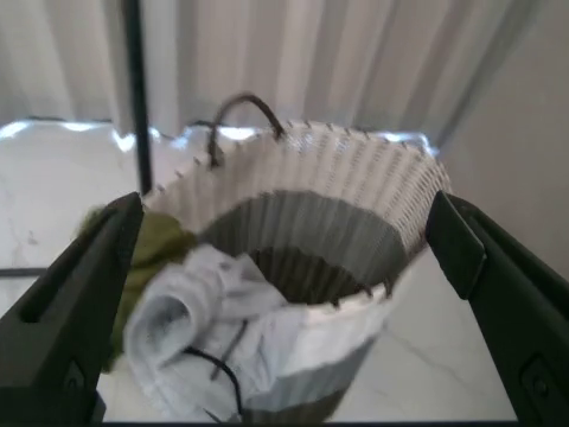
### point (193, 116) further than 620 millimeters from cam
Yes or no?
Yes

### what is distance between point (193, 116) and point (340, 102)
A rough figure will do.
525 millimeters

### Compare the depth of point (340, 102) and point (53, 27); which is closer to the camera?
Point (53, 27)

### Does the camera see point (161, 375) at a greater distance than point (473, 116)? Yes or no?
No

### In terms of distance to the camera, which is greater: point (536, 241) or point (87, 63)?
Point (87, 63)

